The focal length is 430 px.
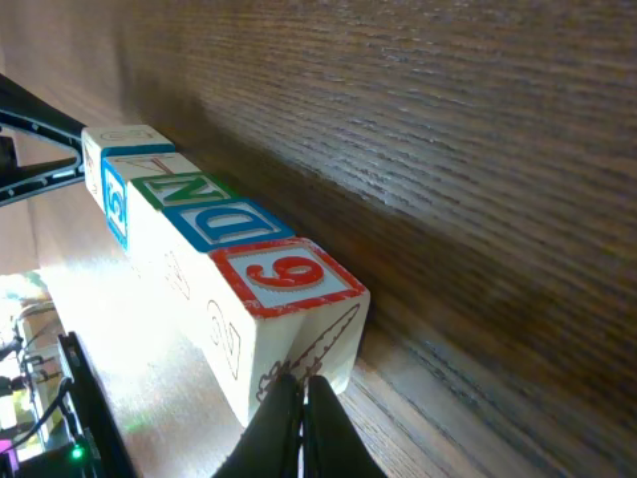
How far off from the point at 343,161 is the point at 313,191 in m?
0.014

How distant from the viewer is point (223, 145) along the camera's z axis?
0.489 ft

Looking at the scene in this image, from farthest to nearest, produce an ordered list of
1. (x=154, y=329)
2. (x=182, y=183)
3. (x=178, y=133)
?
(x=154, y=329)
(x=178, y=133)
(x=182, y=183)

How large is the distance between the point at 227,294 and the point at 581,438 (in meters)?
0.070

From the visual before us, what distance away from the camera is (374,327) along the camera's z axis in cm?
10.6

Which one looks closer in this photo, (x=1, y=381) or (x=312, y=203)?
(x=312, y=203)

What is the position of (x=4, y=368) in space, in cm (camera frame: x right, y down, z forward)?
(-145.7, 60.1, 191.7)

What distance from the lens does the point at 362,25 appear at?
92 mm

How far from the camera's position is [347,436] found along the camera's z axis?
6.6cm

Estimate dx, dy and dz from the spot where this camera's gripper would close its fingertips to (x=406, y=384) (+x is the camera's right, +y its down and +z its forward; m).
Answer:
(0.025, -0.001, 0.006)

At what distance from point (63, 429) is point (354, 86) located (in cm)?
56.9

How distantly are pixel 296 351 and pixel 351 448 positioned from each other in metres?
0.033

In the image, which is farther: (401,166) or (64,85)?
(64,85)

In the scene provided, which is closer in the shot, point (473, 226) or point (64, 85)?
point (473, 226)

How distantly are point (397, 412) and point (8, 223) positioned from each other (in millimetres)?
901

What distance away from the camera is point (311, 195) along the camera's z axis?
11.7cm

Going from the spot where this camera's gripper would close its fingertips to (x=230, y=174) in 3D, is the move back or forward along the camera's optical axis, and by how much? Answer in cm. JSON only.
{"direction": "forward", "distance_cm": 5.5}

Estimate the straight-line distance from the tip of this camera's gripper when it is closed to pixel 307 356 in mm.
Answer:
9

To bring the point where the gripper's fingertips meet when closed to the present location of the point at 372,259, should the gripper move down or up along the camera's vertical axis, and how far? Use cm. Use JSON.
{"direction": "up", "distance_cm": 3.0}

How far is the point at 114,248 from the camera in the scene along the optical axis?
0.983ft

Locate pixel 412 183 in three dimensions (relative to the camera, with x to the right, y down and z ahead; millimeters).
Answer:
(19, -11, 90)

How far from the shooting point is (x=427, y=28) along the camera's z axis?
3.17 inches

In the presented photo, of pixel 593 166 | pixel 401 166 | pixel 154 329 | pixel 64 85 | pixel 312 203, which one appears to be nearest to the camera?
pixel 593 166

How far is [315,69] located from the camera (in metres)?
0.106

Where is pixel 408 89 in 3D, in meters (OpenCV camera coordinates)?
(0.018, -0.030, 0.086)

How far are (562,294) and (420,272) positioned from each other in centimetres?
2.8

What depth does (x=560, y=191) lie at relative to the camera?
0.224ft
